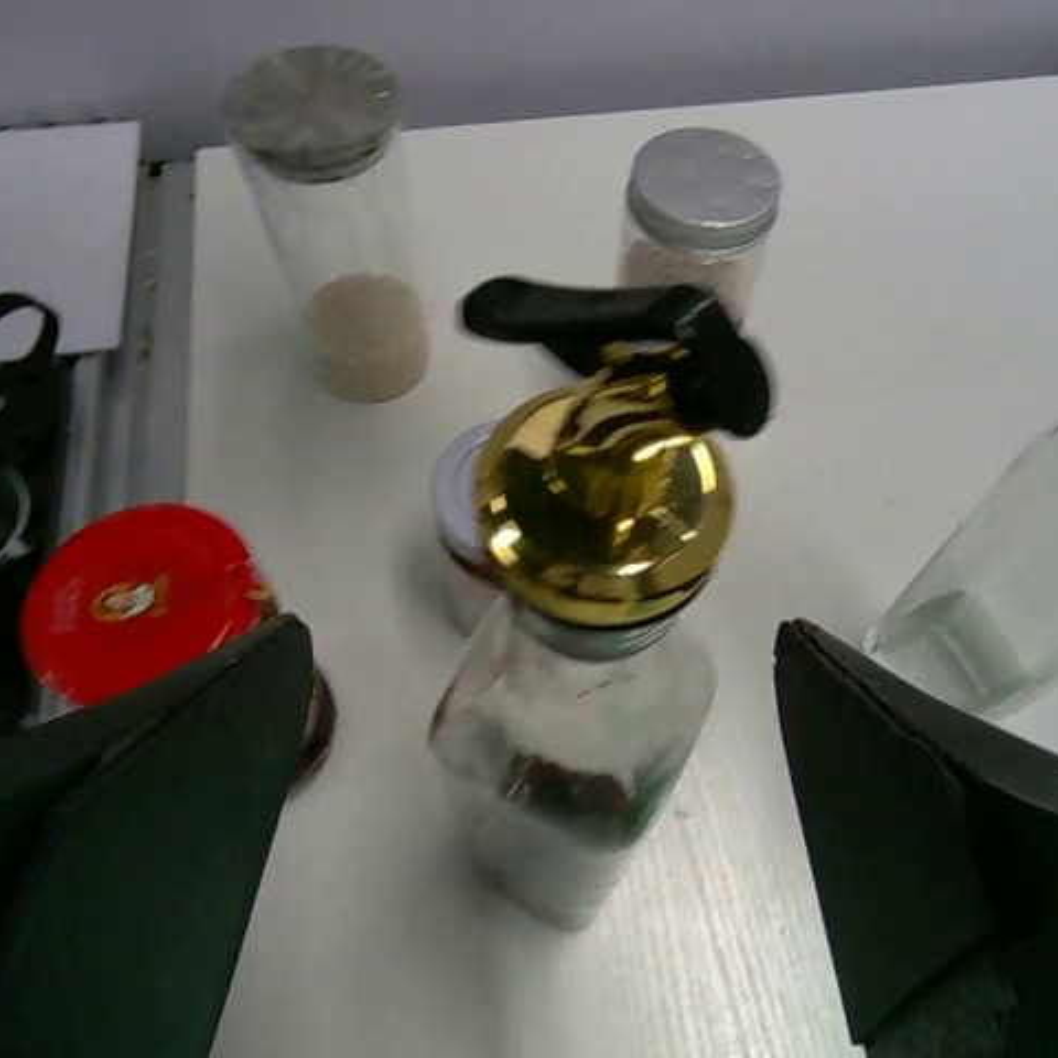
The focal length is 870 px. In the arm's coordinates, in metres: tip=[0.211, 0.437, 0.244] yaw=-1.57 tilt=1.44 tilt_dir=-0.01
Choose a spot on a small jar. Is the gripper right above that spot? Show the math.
Small jar: at (702, 188)
Spot straight below the gripper: (541, 638)
Gap right in the picture: about 0.054 m
Gap up in the picture: about 0.218 m
Picture right, in the arm's axes = (cos(yaw), sin(yaw)) = (cos(-1.57), sin(-1.57)) = (0.001, -1.000)
Picture up, in the arm's axes = (-sin(yaw), cos(yaw)) = (1.000, 0.001)
Move = gap right * picture right + gap up * picture up = 0.054 * (0.001, -1.000) + 0.218 * (1.000, 0.001) = (0.218, -0.054) m
Goal = tip + move = (0.211, 0.437) + (0.218, -0.054) = (0.429, 0.383) m
Length of the move = sqrt(0.218^2 + (-0.054)^2) = 0.225 m
Lined up (within 0.02 m)? 0.225 >= 0.02, so no
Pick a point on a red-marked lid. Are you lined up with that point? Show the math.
Red-marked lid: at (153, 585)
Spot straight below the gripper: (541, 638)
Gap right in the picture: about -0.113 m
Gap up in the picture: about 0.054 m
Picture right, in the arm's axes = (cos(yaw), sin(yaw)) = (cos(-1.57), sin(-1.57)) = (0.001, -1.000)
Picture up, in the arm's axes = (-sin(yaw), cos(yaw)) = (1.000, 0.001)
Move = gap right * picture right + gap up * picture up = -0.113 * (0.001, -1.000) + 0.054 * (1.000, 0.001) = (0.054, 0.113) m
Goal = tip + move = (0.211, 0.437) + (0.054, 0.113) = (0.265, 0.550) m
Length of the move = sqrt(0.054^2 + 0.113^2) = 0.125 m
Lined up (within 0.02 m)? 0.125 >= 0.02, so no
